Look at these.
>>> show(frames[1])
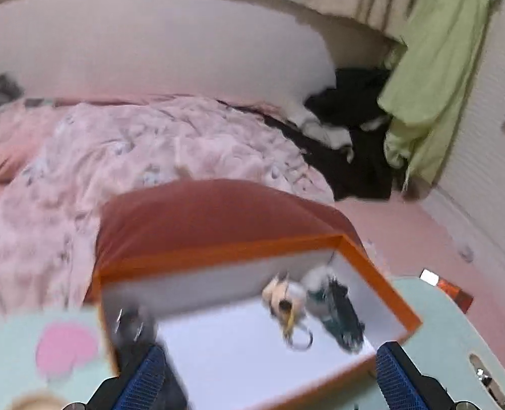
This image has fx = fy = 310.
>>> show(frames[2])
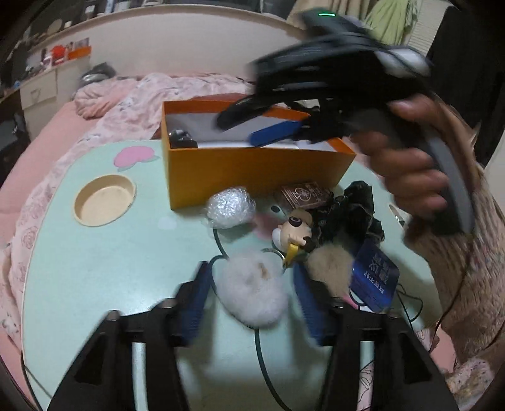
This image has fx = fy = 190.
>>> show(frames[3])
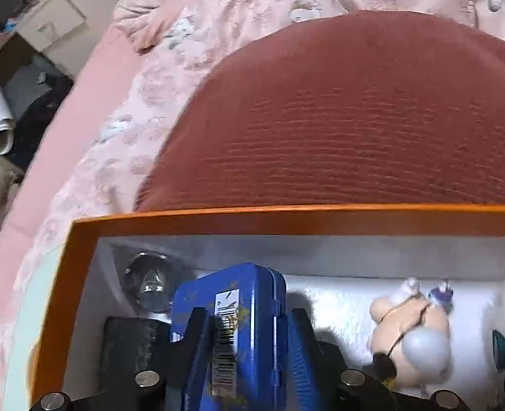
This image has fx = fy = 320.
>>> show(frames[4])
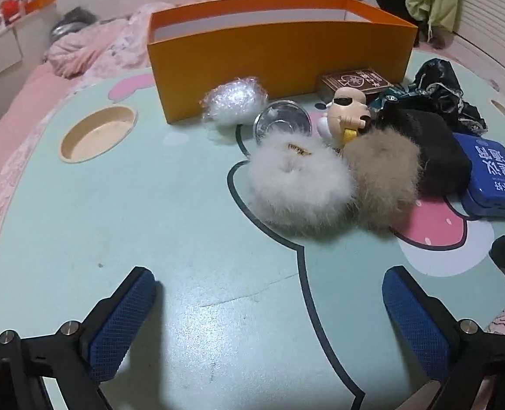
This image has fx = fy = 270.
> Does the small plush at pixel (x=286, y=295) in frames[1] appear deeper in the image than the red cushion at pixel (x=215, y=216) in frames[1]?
no
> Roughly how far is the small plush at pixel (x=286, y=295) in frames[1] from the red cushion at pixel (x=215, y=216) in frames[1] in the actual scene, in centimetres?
11.0 centimetres
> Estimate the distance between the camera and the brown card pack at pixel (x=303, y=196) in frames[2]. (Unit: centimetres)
20.2 centimetres
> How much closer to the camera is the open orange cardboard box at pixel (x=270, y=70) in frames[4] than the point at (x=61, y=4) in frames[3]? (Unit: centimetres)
61.3 centimetres
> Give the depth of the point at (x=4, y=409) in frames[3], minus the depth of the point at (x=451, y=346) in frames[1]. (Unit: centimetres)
-9.5 centimetres
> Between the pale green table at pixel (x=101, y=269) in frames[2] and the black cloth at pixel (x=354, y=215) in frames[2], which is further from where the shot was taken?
the black cloth
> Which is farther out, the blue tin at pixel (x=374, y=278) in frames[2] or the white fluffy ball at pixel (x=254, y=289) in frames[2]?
the blue tin
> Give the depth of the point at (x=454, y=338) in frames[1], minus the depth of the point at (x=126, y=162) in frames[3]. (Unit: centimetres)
-10.9 centimetres
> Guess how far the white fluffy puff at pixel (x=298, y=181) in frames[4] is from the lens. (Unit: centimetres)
11.4 centimetres
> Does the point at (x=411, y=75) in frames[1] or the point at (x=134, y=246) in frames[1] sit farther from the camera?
the point at (x=411, y=75) in frames[1]
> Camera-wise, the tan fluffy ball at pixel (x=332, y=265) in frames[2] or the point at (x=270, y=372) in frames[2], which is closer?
the point at (x=270, y=372) in frames[2]
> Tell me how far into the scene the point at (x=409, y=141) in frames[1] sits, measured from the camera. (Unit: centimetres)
99.0 centimetres
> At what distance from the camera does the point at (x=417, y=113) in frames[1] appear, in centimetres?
91.6 centimetres
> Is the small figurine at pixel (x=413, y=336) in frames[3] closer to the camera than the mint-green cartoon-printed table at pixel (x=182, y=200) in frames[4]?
yes
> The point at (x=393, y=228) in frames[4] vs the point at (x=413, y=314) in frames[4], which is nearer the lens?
the point at (x=413, y=314) in frames[4]
